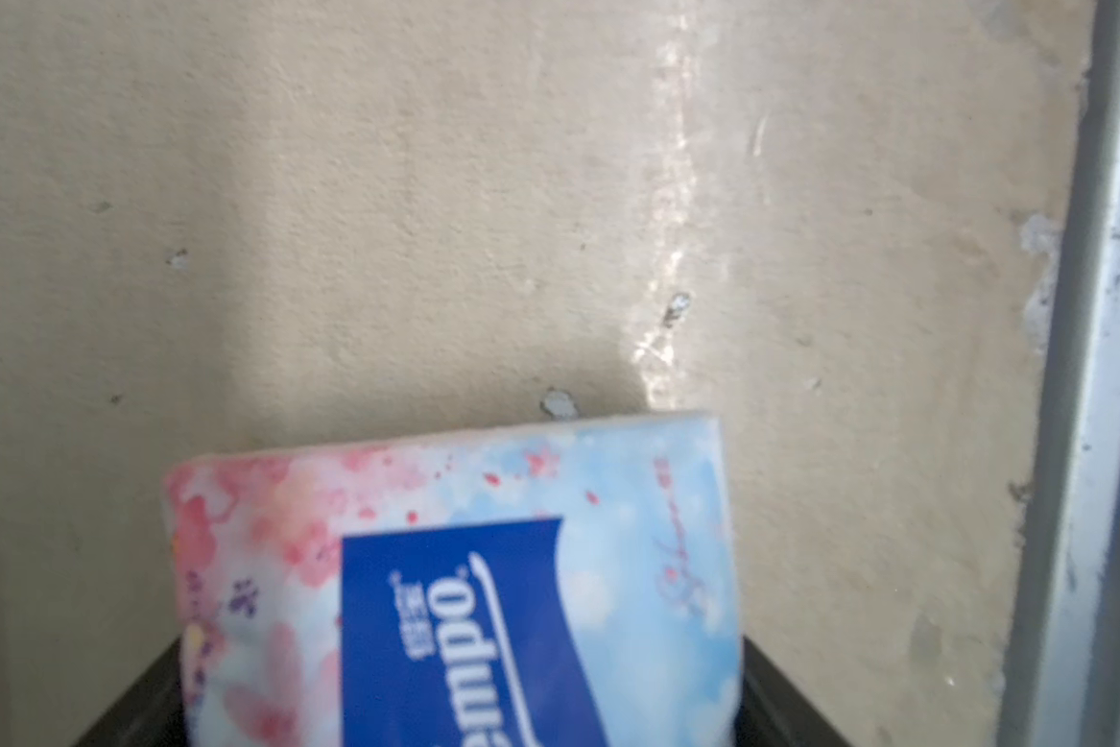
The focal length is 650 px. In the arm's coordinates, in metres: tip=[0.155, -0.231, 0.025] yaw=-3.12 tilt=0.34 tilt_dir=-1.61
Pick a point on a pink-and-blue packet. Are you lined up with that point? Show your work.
Pink-and-blue packet: pixel (441, 640)
Spot straight below the gripper: (468, 663)
Offset right in the picture ~ -0.004 m
Offset up in the picture ~ 0.020 m
Picture right, in the arm's axes = (cos(yaw), sin(yaw)) = (cos(-3.12), sin(-3.12)) = (-1.000, -0.022)
Picture up, in the arm's axes = (-sin(yaw), cos(yaw)) = (0.022, -1.000)
Move = offset right * picture right + offset up * picture up = -0.004 * (-1.000, -0.022) + 0.020 * (0.022, -1.000) = (0.004, -0.020) m
Target = tip + move = (0.155, -0.231) + (0.004, -0.020) = (0.159, -0.251) m
Distance to move = sqrt(0.004**2 + (-0.020)**2) = 0.02040 m
Lined up (within 0.02 m)? 0.02040 >= 0.02, so no
